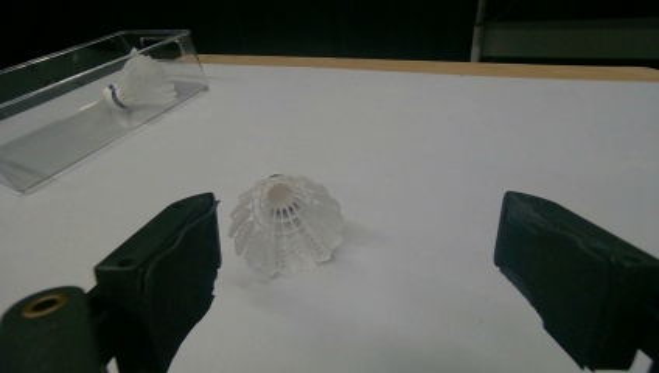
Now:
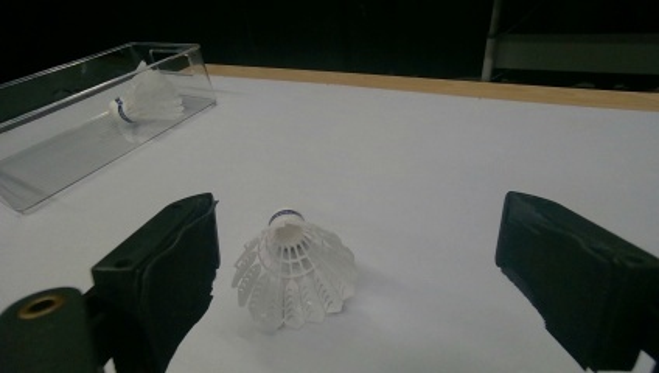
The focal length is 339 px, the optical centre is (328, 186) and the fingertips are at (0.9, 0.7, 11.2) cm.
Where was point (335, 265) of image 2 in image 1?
[324, 219]
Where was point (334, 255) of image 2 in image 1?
[323, 210]
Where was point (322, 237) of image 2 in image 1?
[311, 194]
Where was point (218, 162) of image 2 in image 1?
[211, 142]
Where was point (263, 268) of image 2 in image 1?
[257, 225]
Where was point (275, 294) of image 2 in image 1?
[270, 248]
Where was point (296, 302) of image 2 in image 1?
[288, 254]
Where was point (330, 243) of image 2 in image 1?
[319, 199]
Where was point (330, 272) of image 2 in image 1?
[319, 227]
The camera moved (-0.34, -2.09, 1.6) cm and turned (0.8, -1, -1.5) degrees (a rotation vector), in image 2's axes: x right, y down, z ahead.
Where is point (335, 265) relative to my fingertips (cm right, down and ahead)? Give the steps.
Same point in image 1: (324, 219)
Lens distortion: small
With the camera's turn undone = (324, 219) rotated by (-0.8, 1, 1.5) degrees = (329, 224)
Shift in y = 224 - 265 = -41 px
Pixels from centre = 224 - 186 = 38 px
Depth = (focal length × move down - pixels from centre × move ahead) / shift = (339 × (-2.09) - 38 × 1.6) / (-41) = (-708.51 - 60.8) / (-41) = -769.31 / (-41) = 18.8 cm
Right of the camera = (x - centre x) × depth / focal length = (335 - 328) × 18.8 / 339 = 0.4 cm
Down from the camera = (y - centre y) × depth / focal length = (265 - 186) × 18.8 / 339 = 4.4 cm
From the fingertips = (right, down, depth) - fingertips = (0.4, 4.4, 18.8) - (0.9, 0.7, 11.2) = (-0.5, 3.7, 7.6) cm
If I closed now, would that point be between the fingertips? no
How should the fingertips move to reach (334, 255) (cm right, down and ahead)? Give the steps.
Same point in image 1: (323, 210)
Lens distortion: small
With the camera's turn undone = (323, 210) rotated by (-0.8, 1, 1.5) degrees = (328, 215)
Shift in y = 215 - 255 = -40 px
Pixels from centre = 215 - 186 = 29 px
Depth = (focal length × move down - pixels from centre × move ahead) / shift = (339 × (-2.09) - 29 × 1.6) / (-40) = (-708.51 - 46.4) / (-40) = -754.91 / (-40) = 18.9 cm
Right of the camera = (x - centre x) × depth / focal length = (334 - 328) × 18.9 / 339 = 0.3 cm
Down from the camera = (y - centre y) × depth / focal length = (255 - 186) × 18.9 / 339 = 3.8 cm
From the fingertips = (right, down, depth) - fingertips = (0.3, 3.8, 18.9) - (0.9, 0.7, 11.2) = (-0.6, 3.1, 7.7) cm
If I closed now, would that point be between the fingertips? no
